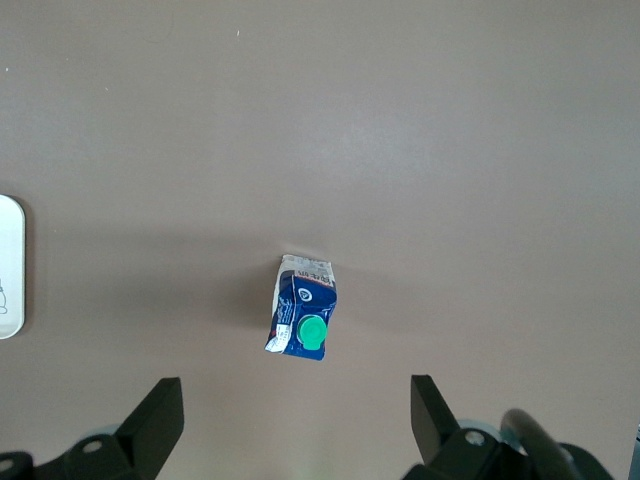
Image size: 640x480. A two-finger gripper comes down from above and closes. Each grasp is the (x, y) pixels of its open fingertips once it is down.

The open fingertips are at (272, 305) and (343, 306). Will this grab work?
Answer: Yes

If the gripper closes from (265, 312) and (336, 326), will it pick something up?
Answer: Yes

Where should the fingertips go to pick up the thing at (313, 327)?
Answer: [[267, 307], [334, 325]]

